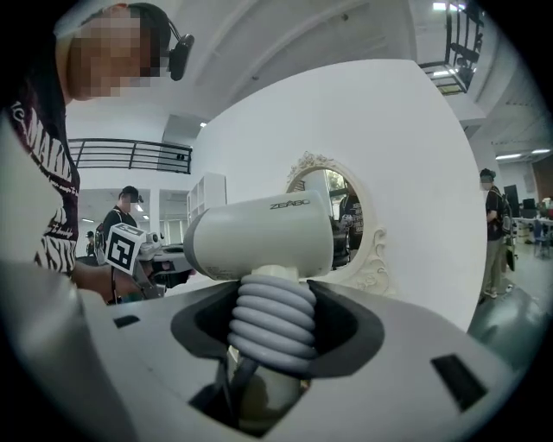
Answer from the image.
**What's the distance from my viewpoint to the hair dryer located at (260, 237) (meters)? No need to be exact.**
0.09 m

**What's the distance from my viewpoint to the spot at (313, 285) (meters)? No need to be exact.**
0.09 m

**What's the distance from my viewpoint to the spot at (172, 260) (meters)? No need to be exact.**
0.19 m

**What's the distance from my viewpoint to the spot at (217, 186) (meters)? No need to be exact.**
1.37 m

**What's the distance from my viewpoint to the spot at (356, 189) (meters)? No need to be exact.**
0.52 m

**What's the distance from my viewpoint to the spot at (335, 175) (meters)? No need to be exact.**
0.59 m

